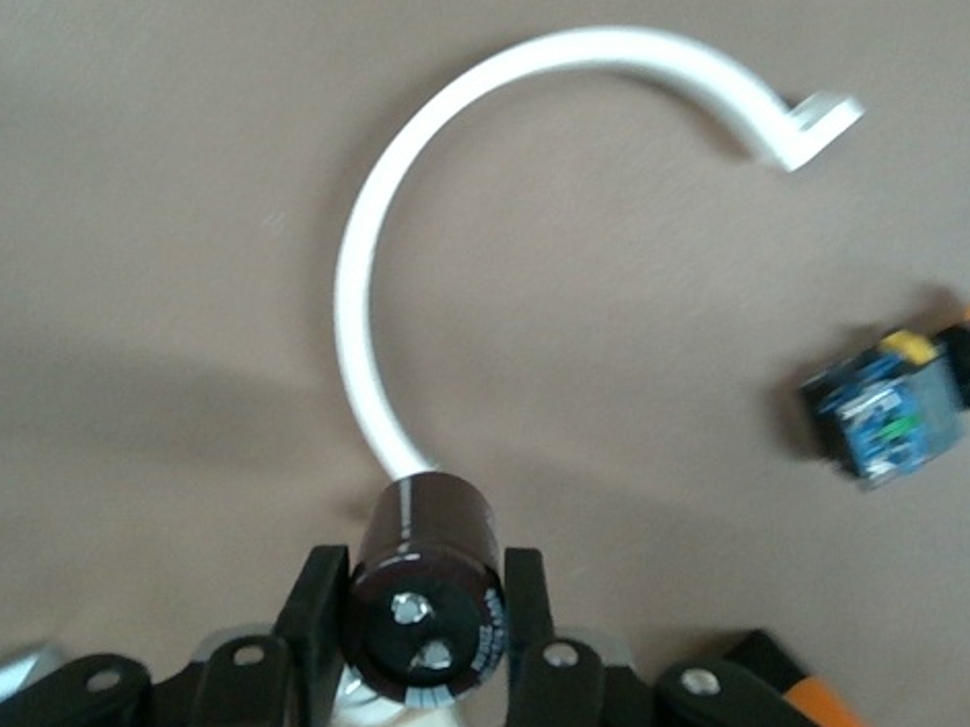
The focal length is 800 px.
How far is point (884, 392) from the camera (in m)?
0.258
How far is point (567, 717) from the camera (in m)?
0.100
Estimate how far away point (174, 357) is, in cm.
24.4
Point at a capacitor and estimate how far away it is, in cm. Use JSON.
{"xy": [421, 581], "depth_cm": 13.6}
